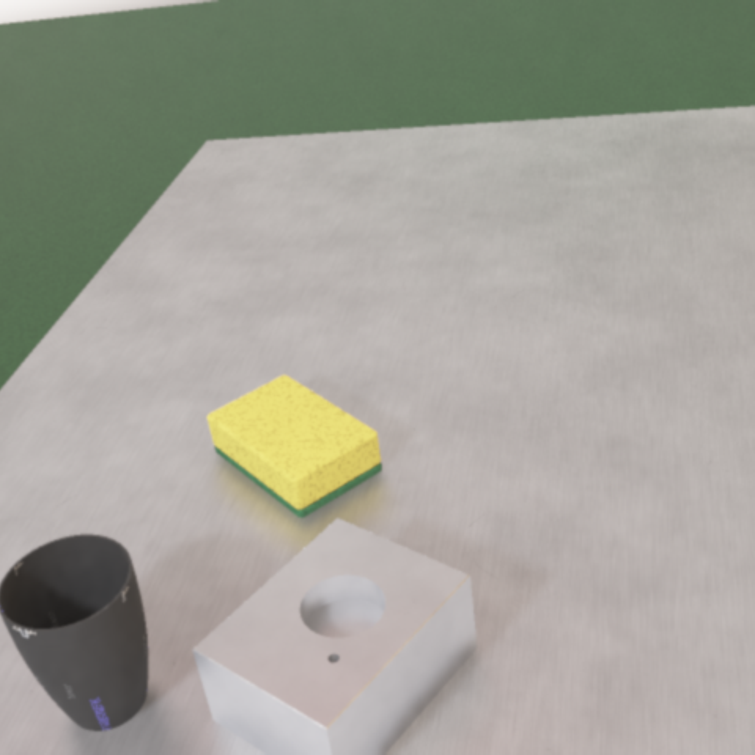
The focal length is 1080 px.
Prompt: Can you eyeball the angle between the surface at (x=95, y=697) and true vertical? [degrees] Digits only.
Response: 10

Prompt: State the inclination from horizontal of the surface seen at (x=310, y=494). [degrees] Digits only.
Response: 88

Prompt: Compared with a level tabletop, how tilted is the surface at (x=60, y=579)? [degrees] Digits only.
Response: 86

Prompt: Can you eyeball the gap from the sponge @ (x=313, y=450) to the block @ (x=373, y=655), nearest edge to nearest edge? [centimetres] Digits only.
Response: 7

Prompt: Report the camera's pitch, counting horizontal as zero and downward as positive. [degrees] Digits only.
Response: 33

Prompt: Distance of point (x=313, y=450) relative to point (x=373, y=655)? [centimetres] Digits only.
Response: 19

